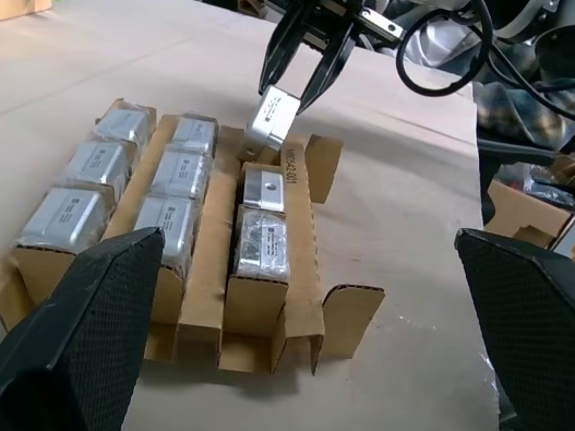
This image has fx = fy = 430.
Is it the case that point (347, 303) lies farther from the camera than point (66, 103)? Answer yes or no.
No.
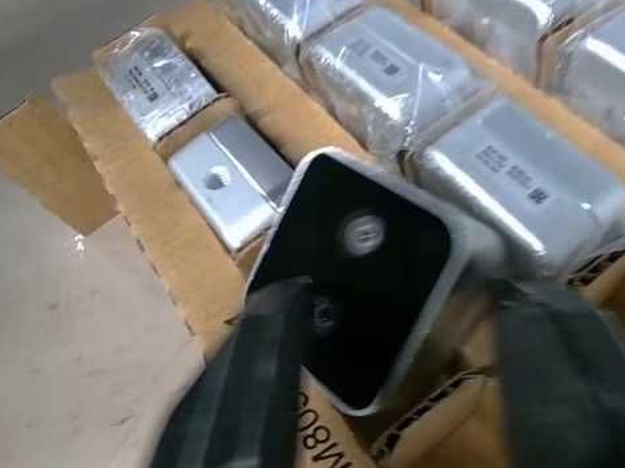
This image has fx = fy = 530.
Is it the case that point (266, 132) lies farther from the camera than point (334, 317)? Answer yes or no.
Yes.
